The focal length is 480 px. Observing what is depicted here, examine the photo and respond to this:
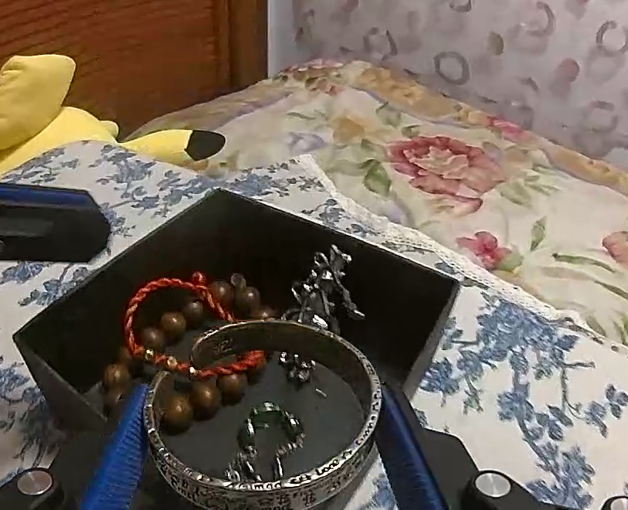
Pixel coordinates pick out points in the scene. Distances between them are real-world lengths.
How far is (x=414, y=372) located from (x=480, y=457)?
6.9 centimetres

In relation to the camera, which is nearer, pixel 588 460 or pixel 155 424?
pixel 155 424

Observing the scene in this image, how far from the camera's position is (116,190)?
340 millimetres

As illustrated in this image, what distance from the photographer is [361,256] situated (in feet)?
0.68

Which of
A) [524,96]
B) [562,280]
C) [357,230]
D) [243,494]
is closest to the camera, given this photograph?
[243,494]

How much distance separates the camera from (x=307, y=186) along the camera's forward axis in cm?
74.7

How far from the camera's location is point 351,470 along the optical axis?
103 millimetres

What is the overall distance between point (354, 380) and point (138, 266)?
11.9 cm

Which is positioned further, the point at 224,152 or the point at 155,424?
the point at 224,152

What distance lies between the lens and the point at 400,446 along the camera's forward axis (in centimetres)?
9.5

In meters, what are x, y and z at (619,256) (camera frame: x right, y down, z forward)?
(0.600, -0.004, 0.791)

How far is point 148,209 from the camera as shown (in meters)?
0.32

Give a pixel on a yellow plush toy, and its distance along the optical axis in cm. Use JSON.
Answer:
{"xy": [35, 107], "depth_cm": 54.0}

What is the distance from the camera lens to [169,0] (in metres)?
0.99

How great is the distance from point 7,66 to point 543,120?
186.8 cm

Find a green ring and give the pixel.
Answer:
[263,418]

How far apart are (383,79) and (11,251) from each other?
1.30m

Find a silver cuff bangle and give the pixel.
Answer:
[313, 494]

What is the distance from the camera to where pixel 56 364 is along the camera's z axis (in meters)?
0.17

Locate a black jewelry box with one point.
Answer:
(429, 320)

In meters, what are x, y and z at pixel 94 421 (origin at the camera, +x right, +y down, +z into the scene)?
(-0.073, 0.056, 0.141)

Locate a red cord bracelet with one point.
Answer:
[143, 304]
